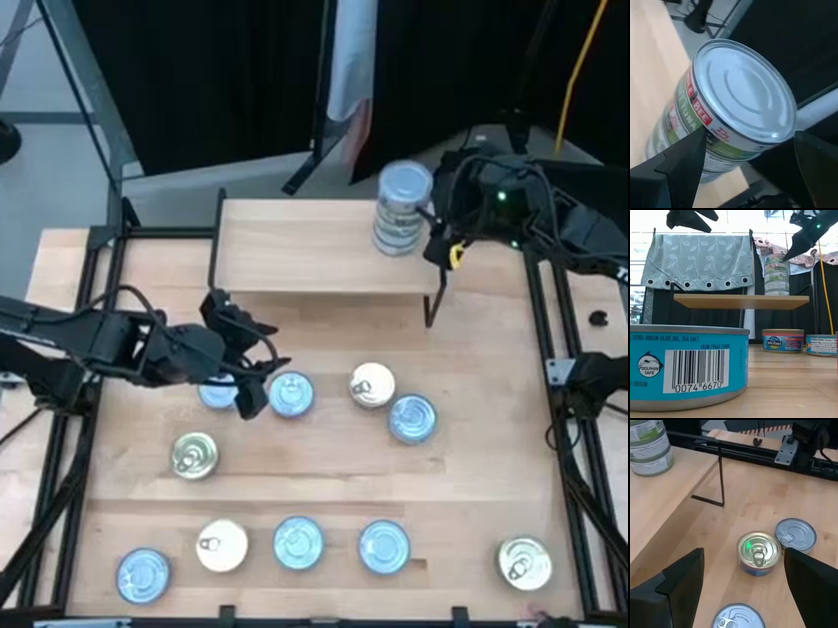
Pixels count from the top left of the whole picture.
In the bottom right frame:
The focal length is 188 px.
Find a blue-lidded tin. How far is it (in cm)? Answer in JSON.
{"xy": [737, 619], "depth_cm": 30.1}
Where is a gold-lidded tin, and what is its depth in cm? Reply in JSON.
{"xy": [758, 553], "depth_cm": 36.5}
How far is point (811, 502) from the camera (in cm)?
50.1
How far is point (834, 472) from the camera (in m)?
0.551
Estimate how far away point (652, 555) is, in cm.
41.5
